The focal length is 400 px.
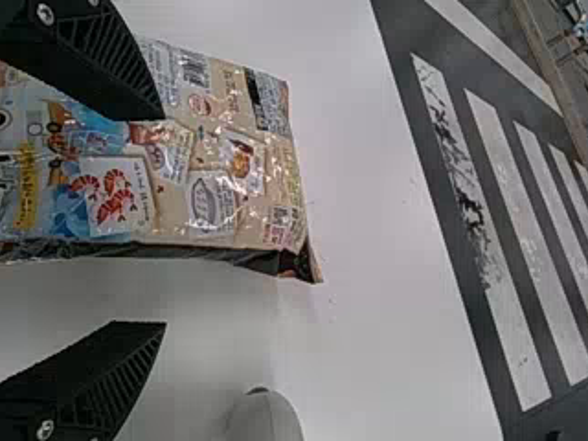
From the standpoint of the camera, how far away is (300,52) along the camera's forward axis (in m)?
0.443

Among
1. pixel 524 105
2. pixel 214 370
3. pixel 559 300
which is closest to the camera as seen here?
pixel 214 370

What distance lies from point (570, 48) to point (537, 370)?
6.069 meters

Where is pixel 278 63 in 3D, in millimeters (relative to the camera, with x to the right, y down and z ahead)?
(-16, -162, 409)

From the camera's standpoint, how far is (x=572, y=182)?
4.380m

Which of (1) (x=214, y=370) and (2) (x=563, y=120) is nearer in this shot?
(1) (x=214, y=370)

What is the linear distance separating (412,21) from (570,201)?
257.3cm

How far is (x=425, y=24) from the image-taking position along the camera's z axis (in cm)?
311.8

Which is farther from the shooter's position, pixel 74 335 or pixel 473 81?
pixel 473 81

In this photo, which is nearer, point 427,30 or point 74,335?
point 74,335

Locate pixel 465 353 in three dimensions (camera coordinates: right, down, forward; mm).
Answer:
(187, 145, 428)

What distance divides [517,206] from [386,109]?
286.3 cm

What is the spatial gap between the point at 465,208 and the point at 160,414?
239.7cm

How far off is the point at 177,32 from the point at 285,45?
0.132 m

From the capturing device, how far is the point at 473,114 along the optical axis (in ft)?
10.018

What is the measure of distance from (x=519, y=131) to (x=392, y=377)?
4.118 m

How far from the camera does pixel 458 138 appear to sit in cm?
267.0

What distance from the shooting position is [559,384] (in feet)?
7.526

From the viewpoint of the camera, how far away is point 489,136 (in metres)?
3.128

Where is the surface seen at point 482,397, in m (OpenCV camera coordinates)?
(0.201, 0.190, 0.419)

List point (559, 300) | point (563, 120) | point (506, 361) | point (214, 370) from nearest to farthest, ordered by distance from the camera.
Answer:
1. point (214, 370)
2. point (506, 361)
3. point (559, 300)
4. point (563, 120)

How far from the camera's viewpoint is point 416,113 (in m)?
2.387

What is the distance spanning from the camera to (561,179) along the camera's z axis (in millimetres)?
4122
